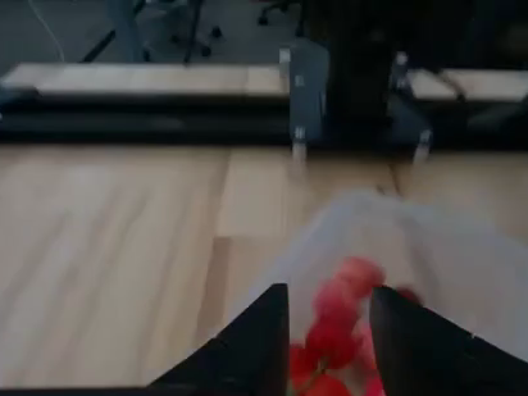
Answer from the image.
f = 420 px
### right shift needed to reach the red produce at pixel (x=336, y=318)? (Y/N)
Y

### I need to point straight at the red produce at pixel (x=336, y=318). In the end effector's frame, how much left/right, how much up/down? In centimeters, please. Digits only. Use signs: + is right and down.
[1.2, 5.6]

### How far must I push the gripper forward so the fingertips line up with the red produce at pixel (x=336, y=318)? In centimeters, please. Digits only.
8.6

